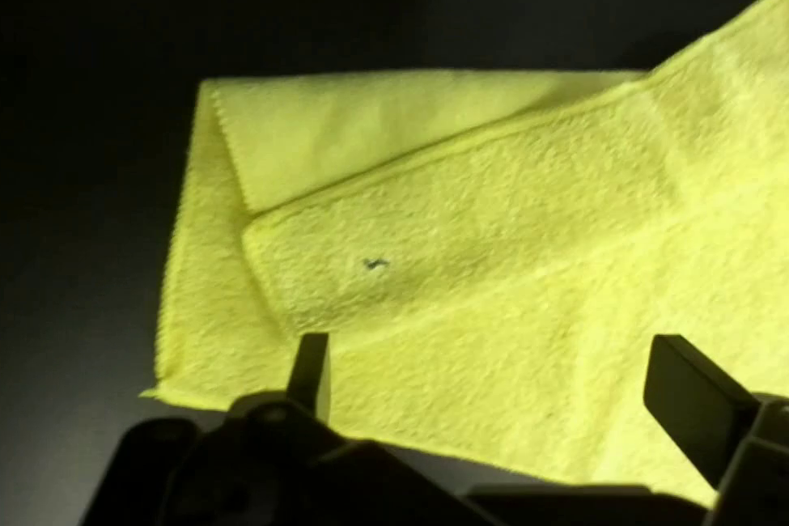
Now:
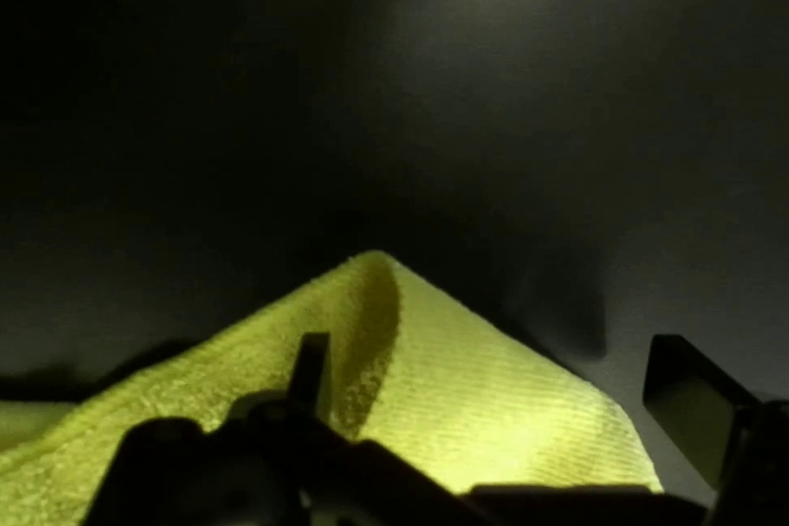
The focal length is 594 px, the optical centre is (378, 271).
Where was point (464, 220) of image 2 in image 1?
out of view
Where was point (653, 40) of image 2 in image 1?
out of view
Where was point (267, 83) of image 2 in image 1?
out of view
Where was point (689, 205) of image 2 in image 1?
out of view
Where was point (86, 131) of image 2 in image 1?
out of view
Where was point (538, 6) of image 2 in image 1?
out of view
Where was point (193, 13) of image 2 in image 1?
out of view
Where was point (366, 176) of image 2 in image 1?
out of view
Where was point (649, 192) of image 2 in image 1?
out of view
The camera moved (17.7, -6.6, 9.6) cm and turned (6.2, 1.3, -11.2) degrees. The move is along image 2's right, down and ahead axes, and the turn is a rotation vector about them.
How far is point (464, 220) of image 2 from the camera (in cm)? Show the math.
Same point in image 1: out of view, so can't triangulate
Estimated depth: about 16.6 cm
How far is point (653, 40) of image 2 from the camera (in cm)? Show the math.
Same point in image 1: out of view, so can't triangulate
Estimated depth: about 16.3 cm
